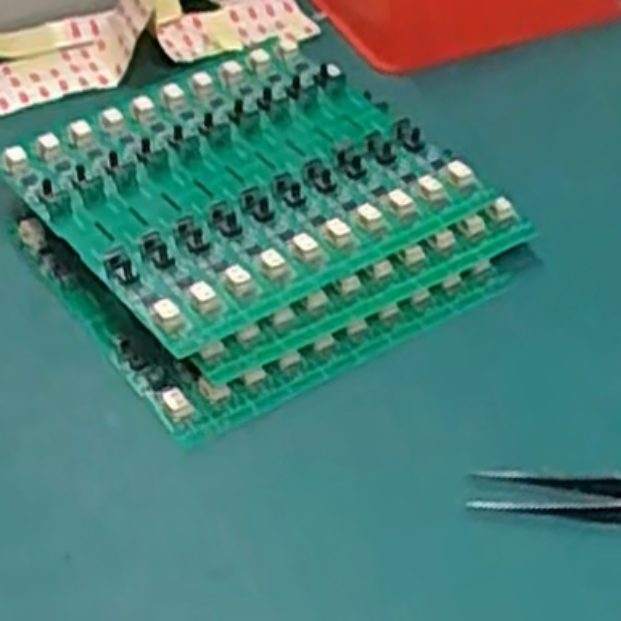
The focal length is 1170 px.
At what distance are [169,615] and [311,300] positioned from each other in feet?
0.41

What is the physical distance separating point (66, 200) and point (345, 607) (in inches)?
7.30

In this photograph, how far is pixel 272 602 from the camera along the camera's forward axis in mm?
327

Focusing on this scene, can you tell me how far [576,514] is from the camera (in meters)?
0.35

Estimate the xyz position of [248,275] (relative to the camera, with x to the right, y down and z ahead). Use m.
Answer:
(-0.021, -0.011, 0.394)

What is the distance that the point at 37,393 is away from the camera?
391mm

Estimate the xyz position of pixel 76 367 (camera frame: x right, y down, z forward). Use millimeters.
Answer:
(-80, 19, 396)

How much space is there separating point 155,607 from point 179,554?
1.9 centimetres

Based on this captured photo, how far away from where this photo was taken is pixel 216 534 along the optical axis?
0.34 metres

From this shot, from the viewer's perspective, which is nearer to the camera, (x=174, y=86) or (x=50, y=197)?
(x=50, y=197)

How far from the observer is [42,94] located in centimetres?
51.8

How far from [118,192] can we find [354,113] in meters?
0.10

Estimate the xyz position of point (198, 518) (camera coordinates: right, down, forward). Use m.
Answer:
(-0.034, 0.063, 0.346)

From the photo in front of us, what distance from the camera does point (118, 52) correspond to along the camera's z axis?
1.726 ft

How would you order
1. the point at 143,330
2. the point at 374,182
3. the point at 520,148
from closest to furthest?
1. the point at 143,330
2. the point at 374,182
3. the point at 520,148

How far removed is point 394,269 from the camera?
16.43 inches

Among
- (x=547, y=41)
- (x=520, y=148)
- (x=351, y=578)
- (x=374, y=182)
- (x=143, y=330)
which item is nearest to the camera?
(x=351, y=578)

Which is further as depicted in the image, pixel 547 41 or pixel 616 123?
pixel 547 41

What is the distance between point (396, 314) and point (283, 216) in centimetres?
5.3

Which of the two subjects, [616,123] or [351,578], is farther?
[616,123]

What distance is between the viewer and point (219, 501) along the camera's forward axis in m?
0.35

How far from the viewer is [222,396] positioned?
382mm

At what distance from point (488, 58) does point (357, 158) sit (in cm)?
13.8
